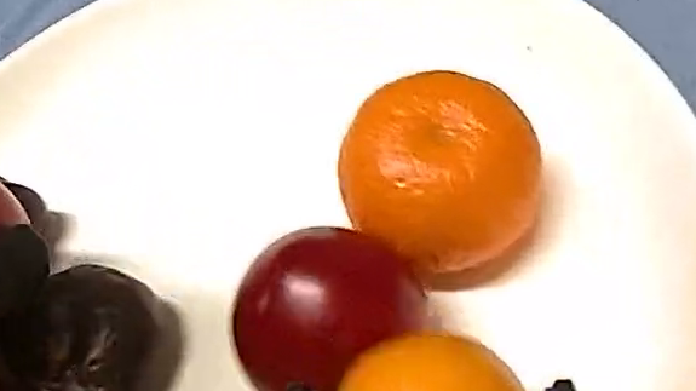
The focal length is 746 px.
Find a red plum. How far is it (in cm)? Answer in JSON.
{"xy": [326, 310], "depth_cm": 13.4}
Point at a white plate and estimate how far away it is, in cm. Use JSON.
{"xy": [200, 32], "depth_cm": 23.6}
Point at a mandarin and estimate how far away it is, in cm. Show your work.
Pixel: (443, 171)
Opposite edges: (360, 107), (532, 240)
Apparent span = sqrt((532 - 360)^2 + (240 - 107)^2) = 217 px
Actual span: about 4.8 cm
Distance from the camera = focal length * actual span / apparent span = 746 * 4.8 / 217 = 16.5 cm
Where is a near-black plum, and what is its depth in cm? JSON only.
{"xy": [77, 358], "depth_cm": 15.3}
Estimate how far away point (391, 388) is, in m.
0.108
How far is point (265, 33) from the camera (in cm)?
23.2
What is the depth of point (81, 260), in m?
0.201
